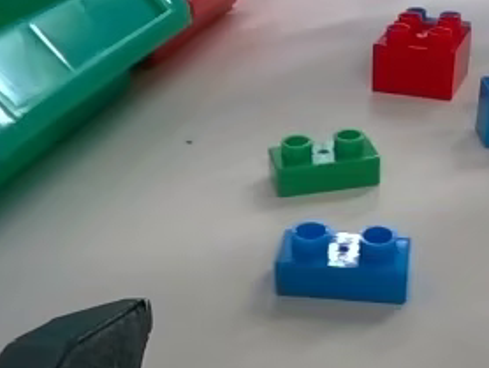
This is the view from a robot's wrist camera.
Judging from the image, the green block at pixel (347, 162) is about 33 millimetres long.
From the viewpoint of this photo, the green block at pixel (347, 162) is 211 millimetres away.
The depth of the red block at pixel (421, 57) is 262 millimetres.
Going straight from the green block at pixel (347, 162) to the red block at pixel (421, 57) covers 77 millimetres.
